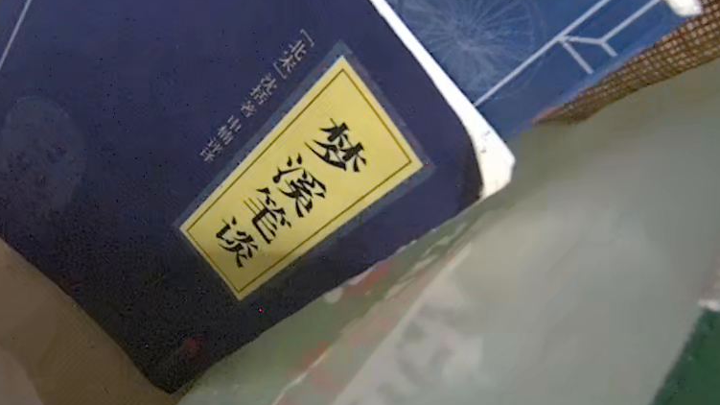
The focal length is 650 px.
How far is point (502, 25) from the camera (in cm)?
14.6
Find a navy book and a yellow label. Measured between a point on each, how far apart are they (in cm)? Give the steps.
Navy book: pixel (210, 133), depth ≈ 19.2 cm
Yellow label: pixel (332, 157), depth ≈ 18.0 cm
Difference across the image ≈ 3.6 cm
Depth difference = 19.2 − 18.0 = 1.2 cm
Distance = √(difference across the image² + depth difference²) = √(3.6² + 1.2²) = 3.8 cm
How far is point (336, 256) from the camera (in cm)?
19.8
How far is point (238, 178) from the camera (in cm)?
19.6
